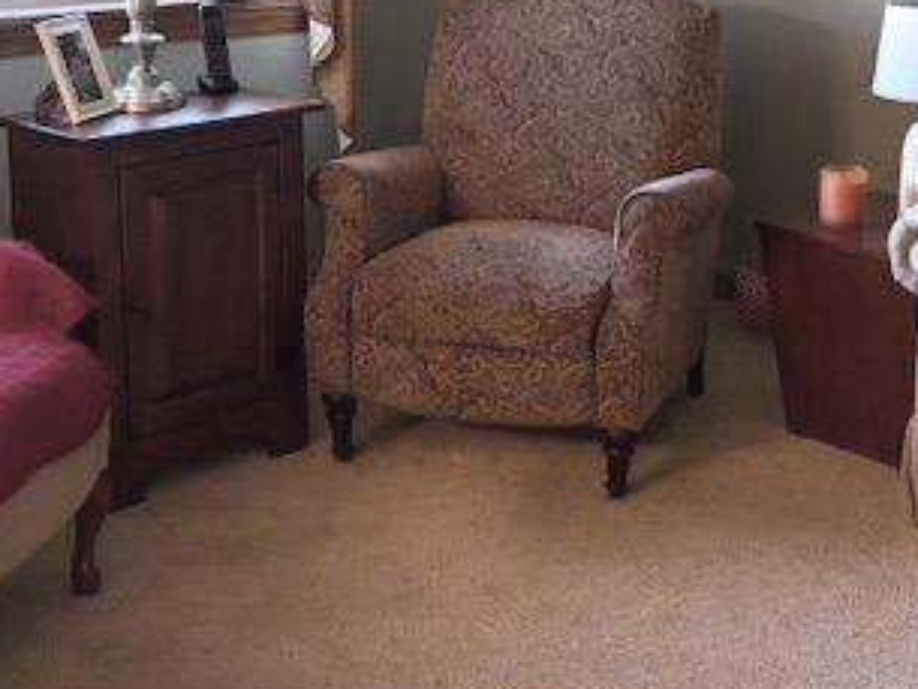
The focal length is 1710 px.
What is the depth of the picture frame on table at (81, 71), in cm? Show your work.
Endpoints: (57, 17), (96, 120)
Physical span: about 21.9 cm
Apparent span = sqrt((96 - 57)^2 + (120 - 17)^2) = 110 px
Depth = focal length * physical span / apparent span = 1710 * 21.9 / 110 = 340.4 cm
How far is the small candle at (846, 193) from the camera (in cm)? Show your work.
Endpoints: (843, 164), (843, 230)
Physical span: about 14.6 cm
Apparent span = 230 - 164 = 66 px
Depth = focal length * physical span / apparent span = 1710 * 14.6 / 66 = 378.3 cm
